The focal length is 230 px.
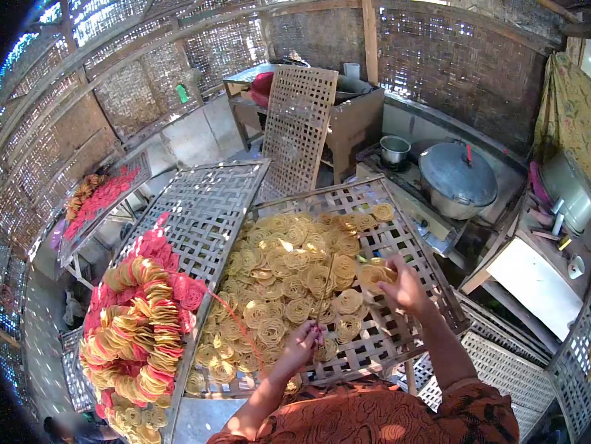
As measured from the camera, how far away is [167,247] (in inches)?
25.93

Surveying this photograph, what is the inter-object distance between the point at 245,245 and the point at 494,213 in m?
1.478

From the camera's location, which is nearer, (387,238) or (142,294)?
(142,294)

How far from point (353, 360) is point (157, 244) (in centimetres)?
69.3

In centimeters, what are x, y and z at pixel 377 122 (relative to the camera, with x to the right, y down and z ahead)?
(56.4, -70.3, 141.2)

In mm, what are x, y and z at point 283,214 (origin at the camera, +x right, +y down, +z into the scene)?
(-36, -22, 697)

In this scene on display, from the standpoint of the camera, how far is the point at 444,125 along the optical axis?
1.084 metres

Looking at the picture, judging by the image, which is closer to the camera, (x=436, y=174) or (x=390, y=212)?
(x=390, y=212)

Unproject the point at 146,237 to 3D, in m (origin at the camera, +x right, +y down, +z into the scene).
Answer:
(-0.565, 0.059, 0.721)

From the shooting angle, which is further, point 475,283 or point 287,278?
point 475,283

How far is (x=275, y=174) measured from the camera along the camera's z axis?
66.65 inches

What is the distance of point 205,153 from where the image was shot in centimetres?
211.7

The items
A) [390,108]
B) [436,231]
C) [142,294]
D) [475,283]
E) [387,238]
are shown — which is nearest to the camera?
[142,294]

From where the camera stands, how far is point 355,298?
513 millimetres

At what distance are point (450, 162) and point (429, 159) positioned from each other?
10.7 centimetres

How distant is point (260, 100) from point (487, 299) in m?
2.037

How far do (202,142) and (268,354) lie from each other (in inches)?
82.62

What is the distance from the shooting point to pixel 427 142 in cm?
114.2

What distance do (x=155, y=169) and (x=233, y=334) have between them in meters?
1.979

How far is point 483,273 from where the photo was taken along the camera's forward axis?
2.330ft

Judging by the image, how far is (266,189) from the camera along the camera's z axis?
5.986 feet

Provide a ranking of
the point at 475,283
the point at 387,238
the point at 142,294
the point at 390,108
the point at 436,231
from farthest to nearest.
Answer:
the point at 390,108 > the point at 436,231 > the point at 475,283 > the point at 387,238 > the point at 142,294

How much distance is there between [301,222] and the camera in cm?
68.5
